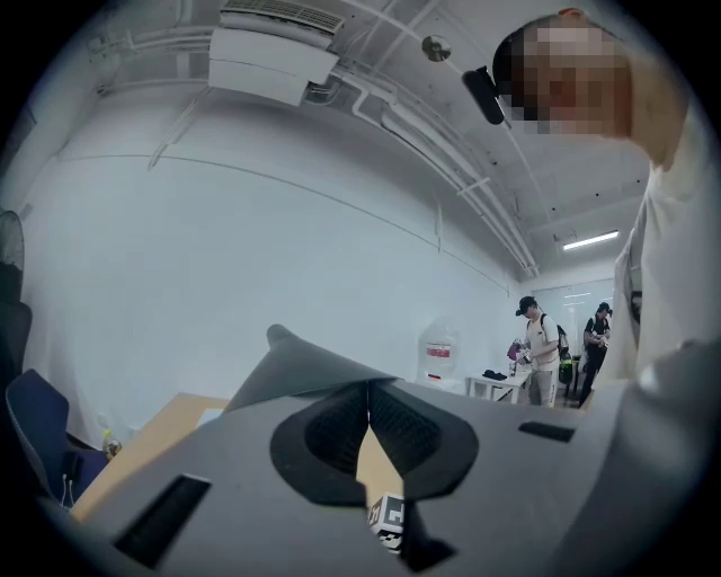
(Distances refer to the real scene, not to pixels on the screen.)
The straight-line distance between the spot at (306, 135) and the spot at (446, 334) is 2.0 metres.
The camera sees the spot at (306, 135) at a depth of 1.1 metres.
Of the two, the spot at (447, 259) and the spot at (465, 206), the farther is the spot at (465, 206).
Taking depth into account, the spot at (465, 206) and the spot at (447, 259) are 1.3 metres apart.
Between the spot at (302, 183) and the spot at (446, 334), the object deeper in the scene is the spot at (446, 334).
